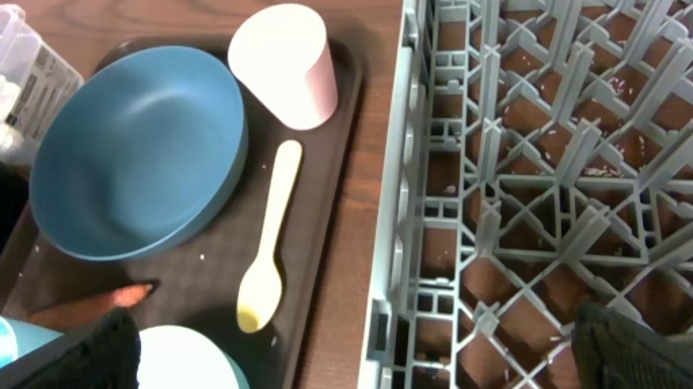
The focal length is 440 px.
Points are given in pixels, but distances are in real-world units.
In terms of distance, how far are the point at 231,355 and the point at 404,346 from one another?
130 millimetres

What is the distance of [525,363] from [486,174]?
0.13m

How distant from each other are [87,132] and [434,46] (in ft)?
1.09

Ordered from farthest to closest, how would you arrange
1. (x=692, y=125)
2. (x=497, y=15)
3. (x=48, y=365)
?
(x=497, y=15) > (x=692, y=125) > (x=48, y=365)

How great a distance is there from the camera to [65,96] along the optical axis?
45.8 cm

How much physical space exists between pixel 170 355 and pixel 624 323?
0.29m

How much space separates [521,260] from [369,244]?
108mm

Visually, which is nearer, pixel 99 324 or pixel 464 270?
pixel 99 324

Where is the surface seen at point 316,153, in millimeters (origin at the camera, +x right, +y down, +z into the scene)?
(-26, -35, 377)

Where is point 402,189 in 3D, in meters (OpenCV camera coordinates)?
(0.033, -0.003, 0.266)

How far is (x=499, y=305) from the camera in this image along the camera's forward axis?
11.53 inches

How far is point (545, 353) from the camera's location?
0.28 meters

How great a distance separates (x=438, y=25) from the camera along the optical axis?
38.9 centimetres

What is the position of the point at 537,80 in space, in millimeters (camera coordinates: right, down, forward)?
(153, -91, 348)

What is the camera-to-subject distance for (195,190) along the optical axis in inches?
15.26

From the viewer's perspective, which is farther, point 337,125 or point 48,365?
point 337,125

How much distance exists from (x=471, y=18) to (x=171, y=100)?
0.965 feet

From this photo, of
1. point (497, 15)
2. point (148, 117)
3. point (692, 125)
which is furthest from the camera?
point (148, 117)

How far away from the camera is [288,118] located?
1.206 feet

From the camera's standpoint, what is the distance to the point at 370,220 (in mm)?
344

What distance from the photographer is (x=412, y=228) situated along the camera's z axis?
28.6cm

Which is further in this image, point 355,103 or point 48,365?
point 355,103

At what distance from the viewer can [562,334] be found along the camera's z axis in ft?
0.92
